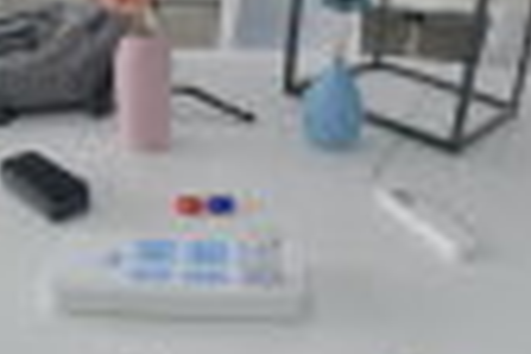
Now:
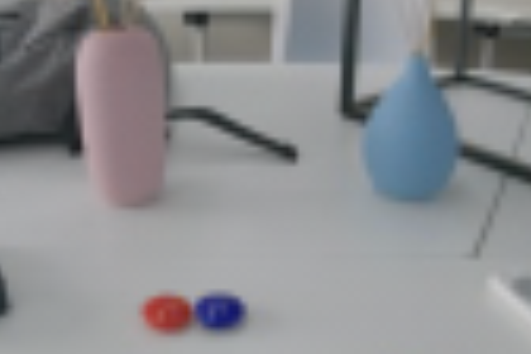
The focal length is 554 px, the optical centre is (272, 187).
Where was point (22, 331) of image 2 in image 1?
[101, 219]
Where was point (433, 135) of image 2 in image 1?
[345, 108]
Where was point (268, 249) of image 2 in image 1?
[242, 175]
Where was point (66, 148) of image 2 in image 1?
[90, 113]
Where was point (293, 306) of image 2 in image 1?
[261, 203]
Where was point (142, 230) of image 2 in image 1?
[160, 165]
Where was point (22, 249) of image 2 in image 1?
[83, 177]
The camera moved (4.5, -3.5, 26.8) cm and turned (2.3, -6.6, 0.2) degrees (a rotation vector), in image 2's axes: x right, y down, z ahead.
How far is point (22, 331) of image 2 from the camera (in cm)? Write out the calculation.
In image 1: (101, 219)
Lens distortion: too large to triangulate
Depth by eye ≈ 32.4 cm
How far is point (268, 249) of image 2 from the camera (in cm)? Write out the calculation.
In image 1: (242, 175)
Lens distortion: small
Corrected for the turn = (242, 175) rotated by (-2.3, 6.6, -0.2) degrees = (306, 197)
Shift in y = 197 - 249 = -52 px
Pixels from centre = 197 - 187 = 10 px
Depth = (focal length · move down - pixels from centre · move ahead) / shift = (554 · (-3.5) - 10 · 26.8) / (-52) = (-1939 - 268) / (-52) = -2207 / (-52) = 42.4 cm
